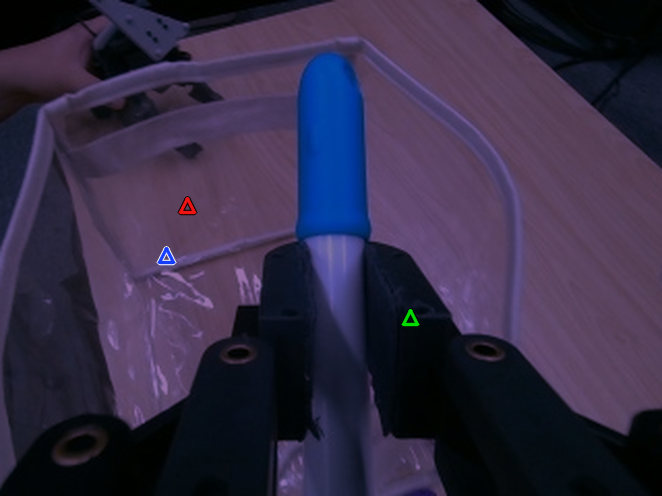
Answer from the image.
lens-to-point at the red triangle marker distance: 45cm.
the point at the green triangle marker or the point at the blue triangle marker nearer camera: The point at the green triangle marker.
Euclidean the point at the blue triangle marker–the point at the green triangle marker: 38cm.
